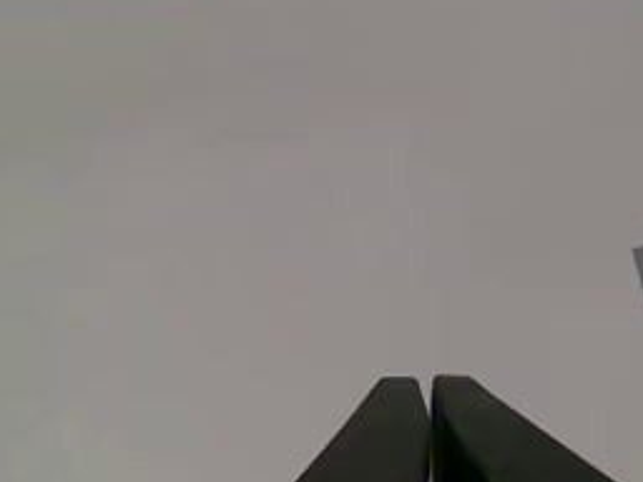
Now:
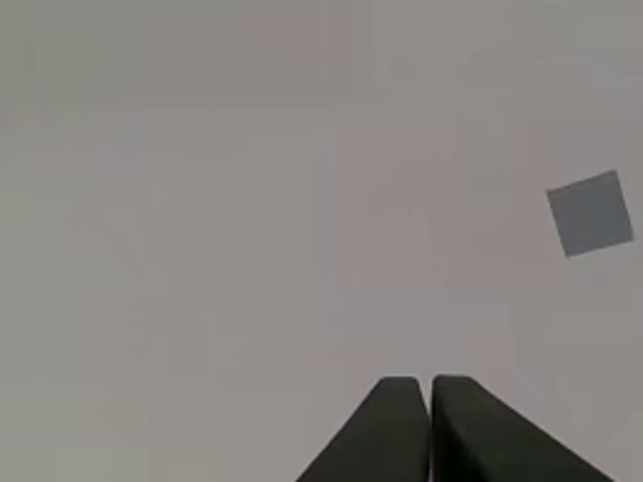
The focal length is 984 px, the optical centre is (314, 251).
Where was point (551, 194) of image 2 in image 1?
[636, 251]
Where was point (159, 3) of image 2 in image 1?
[282, 68]
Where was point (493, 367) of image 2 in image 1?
[577, 408]
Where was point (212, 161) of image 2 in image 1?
[324, 211]
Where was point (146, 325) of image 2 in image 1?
[261, 356]
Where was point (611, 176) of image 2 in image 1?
out of view
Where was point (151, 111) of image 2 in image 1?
[272, 165]
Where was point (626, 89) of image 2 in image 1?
out of view
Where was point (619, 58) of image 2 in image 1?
out of view
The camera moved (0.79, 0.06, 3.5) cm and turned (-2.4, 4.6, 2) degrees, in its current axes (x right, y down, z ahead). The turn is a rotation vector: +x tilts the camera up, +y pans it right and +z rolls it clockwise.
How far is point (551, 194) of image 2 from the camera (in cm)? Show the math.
In image 1: (636, 251)
Lens distortion: small
With the camera's turn undone = (636, 251) rotated by (2.4, -4.6, -2) degrees = (550, 201)
Parallax in y = 201 - 194 = 7 px, too small to triangulate
Depth by eye ≈ 31.0 cm
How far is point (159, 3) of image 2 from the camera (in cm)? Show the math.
In image 1: (282, 68)
Lens distortion: small
With the camera's turn undone = (282, 68) rotated by (2.4, -4.6, -2) degrees = (195, 26)
Parallax in x = 195 - 159 = 36 px
Pixels from centre = 195 - 314 = -119 px
Depth = (focal length × move right - pixels from centre × move ahead) / parallax = (984 × 0.79 - (-119) × 3.5) / 36 = (777.36 - (-416.5)) / 36 = 1193.86 / 36 = 33.2 cm
